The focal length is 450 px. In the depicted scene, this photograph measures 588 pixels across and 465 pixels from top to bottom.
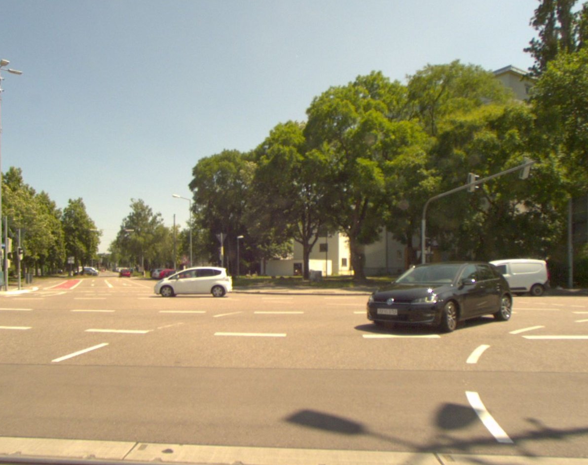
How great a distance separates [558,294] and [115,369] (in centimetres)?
2174

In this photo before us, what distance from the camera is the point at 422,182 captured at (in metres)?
29.0

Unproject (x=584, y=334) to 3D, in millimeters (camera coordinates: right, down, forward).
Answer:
(6133, 2228, 10113)

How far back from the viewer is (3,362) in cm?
703

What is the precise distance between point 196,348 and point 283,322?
4.20 metres

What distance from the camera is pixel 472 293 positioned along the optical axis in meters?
10.1

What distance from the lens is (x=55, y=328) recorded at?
34.4 feet

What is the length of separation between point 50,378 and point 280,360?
3592mm

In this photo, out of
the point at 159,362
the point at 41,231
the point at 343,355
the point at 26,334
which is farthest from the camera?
the point at 41,231

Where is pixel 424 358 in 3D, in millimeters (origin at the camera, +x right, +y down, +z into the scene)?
(2156, 2152, 7692)

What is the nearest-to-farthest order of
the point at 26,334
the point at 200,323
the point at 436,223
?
the point at 26,334, the point at 200,323, the point at 436,223

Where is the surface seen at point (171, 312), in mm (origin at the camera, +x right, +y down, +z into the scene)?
(-4129, 2641, 14360)

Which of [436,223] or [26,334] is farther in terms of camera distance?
[436,223]

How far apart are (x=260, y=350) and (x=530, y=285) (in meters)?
18.1

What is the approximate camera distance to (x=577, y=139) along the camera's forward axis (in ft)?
89.6

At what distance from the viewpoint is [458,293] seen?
9983mm

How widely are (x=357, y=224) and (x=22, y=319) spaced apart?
3143 centimetres

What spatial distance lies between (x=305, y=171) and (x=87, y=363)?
1108 inches

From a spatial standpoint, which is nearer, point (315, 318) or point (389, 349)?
point (389, 349)

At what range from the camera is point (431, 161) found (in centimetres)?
3164

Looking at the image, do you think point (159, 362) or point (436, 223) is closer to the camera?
point (159, 362)

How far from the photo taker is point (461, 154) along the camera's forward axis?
89.8 ft

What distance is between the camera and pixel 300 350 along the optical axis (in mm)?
8316
